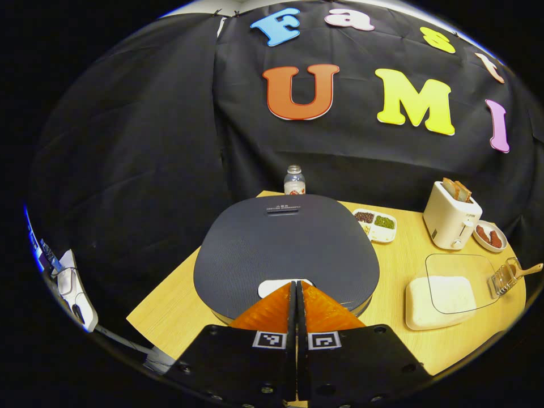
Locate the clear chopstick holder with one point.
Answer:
[503,278]

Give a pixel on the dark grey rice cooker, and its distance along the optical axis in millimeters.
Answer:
(287, 243), 195 millimeters

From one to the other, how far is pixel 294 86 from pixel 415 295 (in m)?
0.836

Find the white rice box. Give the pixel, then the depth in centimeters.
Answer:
[440, 296], 18.6 centimeters

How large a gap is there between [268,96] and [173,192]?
616 millimetres

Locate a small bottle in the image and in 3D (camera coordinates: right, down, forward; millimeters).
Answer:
(294,180), at (63, -77, 513)

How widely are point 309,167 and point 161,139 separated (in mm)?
644

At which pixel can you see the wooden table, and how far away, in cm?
(179, 306), 30.4 cm

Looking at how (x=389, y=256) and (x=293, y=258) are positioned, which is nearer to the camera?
(x=293, y=258)

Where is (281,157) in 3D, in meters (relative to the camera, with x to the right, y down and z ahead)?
(0.037, -0.222, 0.733)

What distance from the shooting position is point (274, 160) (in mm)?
750

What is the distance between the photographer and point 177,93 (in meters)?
0.559

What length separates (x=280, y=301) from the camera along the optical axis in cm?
11.1

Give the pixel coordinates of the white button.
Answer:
(276, 287)

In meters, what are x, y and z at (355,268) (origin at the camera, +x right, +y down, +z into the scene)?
(0.078, 0.072, 0.151)

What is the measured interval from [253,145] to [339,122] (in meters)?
0.382

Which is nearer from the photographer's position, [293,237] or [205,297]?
[205,297]

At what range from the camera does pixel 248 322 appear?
0.274 ft

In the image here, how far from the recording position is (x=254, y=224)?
230 millimetres

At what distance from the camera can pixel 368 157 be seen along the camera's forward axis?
1.959 feet

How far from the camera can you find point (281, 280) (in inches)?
6.12

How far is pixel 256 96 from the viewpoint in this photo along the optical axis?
647 millimetres

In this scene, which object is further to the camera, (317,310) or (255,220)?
(255,220)
